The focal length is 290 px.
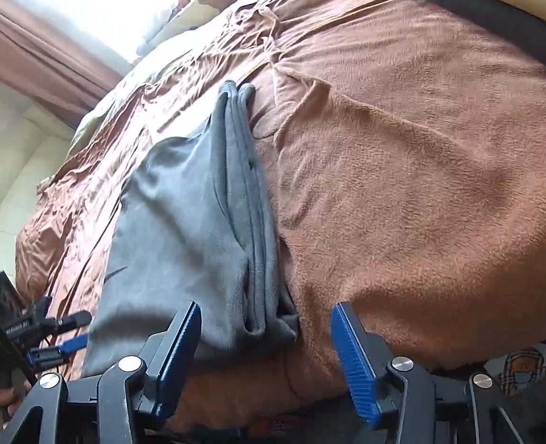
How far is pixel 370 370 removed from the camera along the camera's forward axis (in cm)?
7.7

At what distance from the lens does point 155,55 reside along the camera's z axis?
1255 mm

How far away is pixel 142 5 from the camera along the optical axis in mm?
1595

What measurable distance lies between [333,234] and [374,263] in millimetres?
38

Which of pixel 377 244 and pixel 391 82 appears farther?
pixel 391 82

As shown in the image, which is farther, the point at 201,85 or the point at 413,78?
the point at 201,85

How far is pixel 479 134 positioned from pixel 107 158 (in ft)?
3.724

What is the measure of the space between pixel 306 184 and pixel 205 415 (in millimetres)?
191

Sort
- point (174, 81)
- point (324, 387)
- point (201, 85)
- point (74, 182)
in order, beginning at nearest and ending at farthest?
point (324, 387) < point (201, 85) < point (174, 81) < point (74, 182)

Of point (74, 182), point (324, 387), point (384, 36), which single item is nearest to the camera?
point (324, 387)

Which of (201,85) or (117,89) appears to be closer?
(201,85)

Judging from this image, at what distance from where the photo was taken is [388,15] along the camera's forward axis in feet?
0.933

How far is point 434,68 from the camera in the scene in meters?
0.200

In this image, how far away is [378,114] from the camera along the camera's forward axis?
20.4 centimetres

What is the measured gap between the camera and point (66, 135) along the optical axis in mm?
1648

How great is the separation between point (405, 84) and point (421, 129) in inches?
2.78

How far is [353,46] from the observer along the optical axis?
29.6cm

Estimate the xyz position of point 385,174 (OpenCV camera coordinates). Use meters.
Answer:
(0.072, -0.031, 0.182)

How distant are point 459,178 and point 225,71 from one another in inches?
22.93

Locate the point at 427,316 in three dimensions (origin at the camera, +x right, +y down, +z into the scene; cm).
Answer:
(7.4, 4.4, 12.4)

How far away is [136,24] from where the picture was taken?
1.352 metres

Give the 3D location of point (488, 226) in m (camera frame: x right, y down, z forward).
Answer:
(0.108, 0.001, 0.122)

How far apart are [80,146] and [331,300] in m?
1.520
